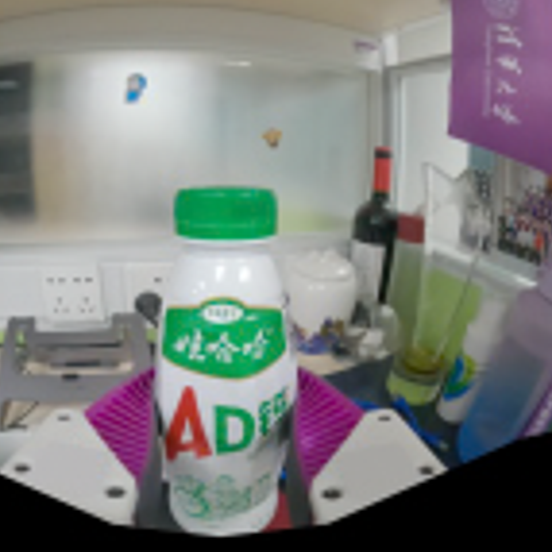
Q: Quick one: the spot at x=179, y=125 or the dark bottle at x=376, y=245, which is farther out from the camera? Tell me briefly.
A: The dark bottle at x=376, y=245 is deeper.
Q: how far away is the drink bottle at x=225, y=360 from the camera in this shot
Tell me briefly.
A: Approximately 96 millimetres.
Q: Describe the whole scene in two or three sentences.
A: A white bottle with a green cap and Chinese lettering stands in the foreground, between the purple ribbed fingers of a gripper. Behind it is a cluttered desk area with a dark bottle with a red top, a clear container, a white rounded container and a wall socket. A pale, shiny panel with two small decorations spans the background, and a purple banner hangs at the upper right.
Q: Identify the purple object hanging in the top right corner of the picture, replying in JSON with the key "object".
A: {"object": "banner with white writing"}
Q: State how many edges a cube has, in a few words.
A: Twelve edges
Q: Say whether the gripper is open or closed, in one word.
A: Open
